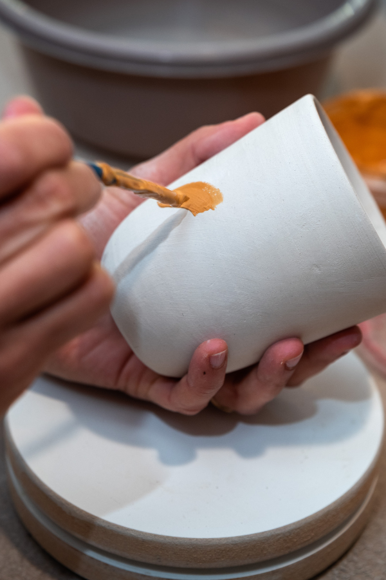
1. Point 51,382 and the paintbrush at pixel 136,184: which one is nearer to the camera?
The paintbrush at pixel 136,184
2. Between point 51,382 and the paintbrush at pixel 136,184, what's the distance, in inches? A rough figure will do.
6 inches
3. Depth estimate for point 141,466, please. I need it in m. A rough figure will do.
0.36 meters
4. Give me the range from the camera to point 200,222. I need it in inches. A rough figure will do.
12 inches
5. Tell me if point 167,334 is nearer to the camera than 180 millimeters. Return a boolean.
False
